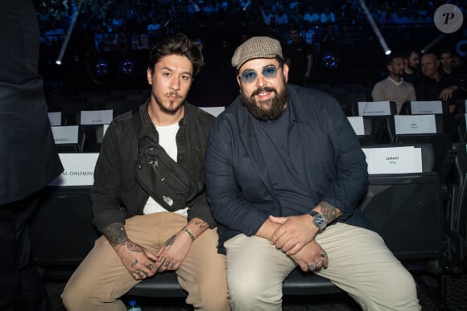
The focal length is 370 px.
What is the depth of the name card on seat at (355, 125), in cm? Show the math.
Edges: (358, 116), (358, 135)
Physical size ≈ 18.1 cm
Apparent size = 135 − 116 = 19 px
Depth = focal length × physical size ÷ apparent size = 370 × 18.1 ÷ 19 = 352.5 cm
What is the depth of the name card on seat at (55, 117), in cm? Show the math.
Edges: (54, 111), (54, 126)
Physical size ≈ 20.0 cm
Apparent size = 126 − 111 = 15 px
Depth = focal length × physical size ÷ apparent size = 370 × 20.0 ÷ 15 = 493.3 cm
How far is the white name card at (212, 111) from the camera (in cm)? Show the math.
Edges: (199, 108), (224, 107)
Physical size ≈ 28.5 cm
Apparent size = √((224 − 199)² + (108 − 107)²) = 25 px
Depth = focal length × physical size ÷ apparent size = 370 × 28.5 ÷ 25 = 421.8 cm
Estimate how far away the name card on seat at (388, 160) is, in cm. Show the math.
Edges: (365, 161), (422, 159)
Physical size ≈ 31.9 cm
Apparent size = √((422 − 365)² + (161 − 159)²) = 57 px
Depth = focal length × physical size ÷ apparent size = 370 × 31.9 ÷ 57 = 207.1 cm
